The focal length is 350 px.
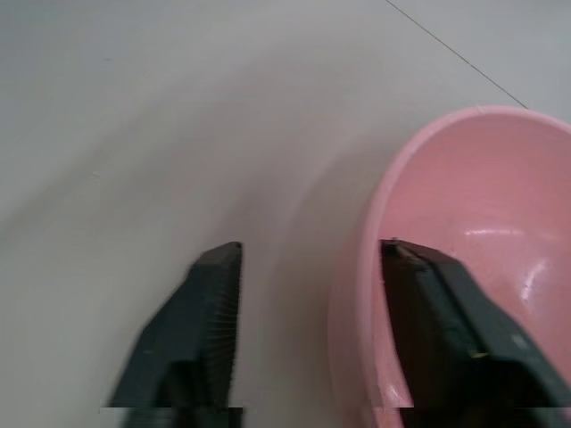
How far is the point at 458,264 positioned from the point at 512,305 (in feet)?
0.34

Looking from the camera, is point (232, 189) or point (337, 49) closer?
point (232, 189)

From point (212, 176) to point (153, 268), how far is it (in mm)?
42

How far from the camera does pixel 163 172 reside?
0.13 meters

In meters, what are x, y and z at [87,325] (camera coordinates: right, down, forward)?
(-0.059, 0.034, 0.107)

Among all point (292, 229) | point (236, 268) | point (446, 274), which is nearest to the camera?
point (446, 274)

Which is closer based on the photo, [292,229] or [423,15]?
[292,229]

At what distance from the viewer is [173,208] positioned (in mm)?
130

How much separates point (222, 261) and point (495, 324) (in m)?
0.06

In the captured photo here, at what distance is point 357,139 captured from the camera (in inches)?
6.69

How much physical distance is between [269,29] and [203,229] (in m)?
0.11

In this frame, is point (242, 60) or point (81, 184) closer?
point (81, 184)

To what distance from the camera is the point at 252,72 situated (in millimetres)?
165

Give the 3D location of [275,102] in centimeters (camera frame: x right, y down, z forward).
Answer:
(-0.3, -5.2, 16.3)

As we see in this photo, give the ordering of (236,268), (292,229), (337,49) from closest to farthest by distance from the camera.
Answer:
(236,268)
(292,229)
(337,49)

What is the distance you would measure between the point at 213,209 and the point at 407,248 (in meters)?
0.07

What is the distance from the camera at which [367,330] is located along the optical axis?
75 millimetres

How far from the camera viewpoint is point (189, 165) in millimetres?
138

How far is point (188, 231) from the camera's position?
5.03 inches

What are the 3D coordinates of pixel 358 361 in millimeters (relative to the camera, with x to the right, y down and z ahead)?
(16, 32, 75)

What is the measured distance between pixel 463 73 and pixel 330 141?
0.403 feet

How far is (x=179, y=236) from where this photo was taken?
0.413 feet

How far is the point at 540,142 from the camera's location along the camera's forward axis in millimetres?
127
